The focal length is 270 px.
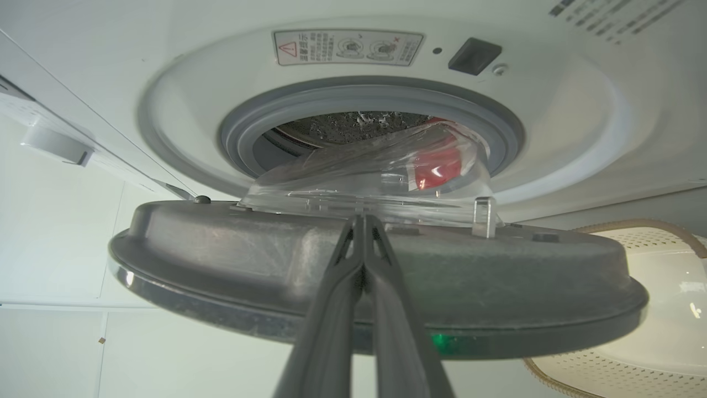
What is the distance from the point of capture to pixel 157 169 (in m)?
0.332

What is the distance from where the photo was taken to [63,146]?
275mm
